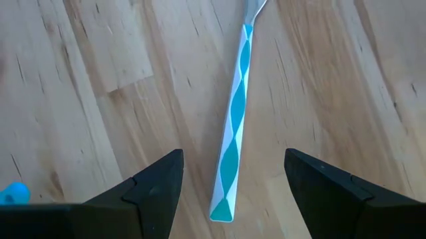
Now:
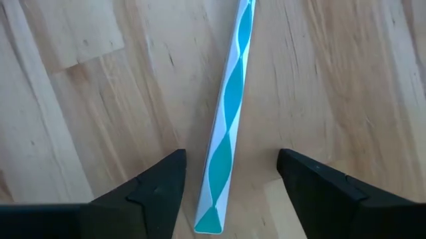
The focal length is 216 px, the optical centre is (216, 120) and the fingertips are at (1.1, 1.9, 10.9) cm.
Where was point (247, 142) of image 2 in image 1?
[252, 146]
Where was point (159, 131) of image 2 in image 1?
[180, 138]
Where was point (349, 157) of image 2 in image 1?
[335, 155]
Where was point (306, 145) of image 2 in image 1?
[300, 146]
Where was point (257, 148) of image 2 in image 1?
[260, 151]
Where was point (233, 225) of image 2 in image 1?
[242, 214]
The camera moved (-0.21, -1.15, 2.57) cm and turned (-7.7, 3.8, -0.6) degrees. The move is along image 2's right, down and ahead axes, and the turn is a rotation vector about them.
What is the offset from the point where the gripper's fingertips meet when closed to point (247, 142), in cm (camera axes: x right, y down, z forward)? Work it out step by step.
Same point in image 1: (252, 146)
Lens distortion: small
With the camera's turn undone = (252, 146) rotated by (7.7, -3.8, 0.6) degrees = (237, 117)
Disparity in y = 117 − 142 = -25 px
Pixels from centre = 117 − 120 = -3 px
Depth = (focal length × move down − pixels from centre × move ahead) ÷ disparity = (216 × (-1.15) − (-3) × 2.57) ÷ (-25) = (-248.4 − (-7.71)) ÷ (-25) = -240.69 ÷ (-25) = 9.6 cm
Right of the camera = (x − centre x) × depth ÷ focal length = (247 − 216) × 9.6 ÷ 216 = 1.4 cm
Down from the camera = (y − centre y) × depth ÷ focal length = (142 − 120) × 9.6 ÷ 216 = 1.0 cm
From the fingertips = (right, down, depth) − fingertips = (1.4, 1.0, 9.6) − (1.1, 1.9, 10.9) = (0.3, -0.9, -1.3) cm
Between the fingers? maybe
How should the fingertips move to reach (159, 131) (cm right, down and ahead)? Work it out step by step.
Same point in image 1: (180, 138)
Lens distortion: small
With the camera's turn undone = (180, 138) rotated by (7.7, -3.8, 0.6) degrees = (165, 108)
Disparity in y = 108 − 131 = -23 px
Pixels from centre = 108 − 120 = -12 px
Depth = (focal length × move down − pixels from centre × move ahead) ÷ disparity = (216 × (-1.15) − (-12) × 2.57) ÷ (-23) = (-248.4 − (-30.84)) ÷ (-23) = -217.56 ÷ (-23) = 9.5 cm
Right of the camera = (x − centre x) × depth ÷ focal length = (159 − 216) × 9.5 ÷ 216 = -2.5 cm
Down from the camera = (y − centre y) × depth ÷ focal length = (131 − 120) × 9.5 ÷ 216 = 0.5 cm
From the fingertips = (right, down, depth) − fingertips = (-2.5, 0.5, 9.5) − (1.1, 1.9, 10.9) = (-3.6, -1.4, -1.4) cm
Between the fingers? maybe
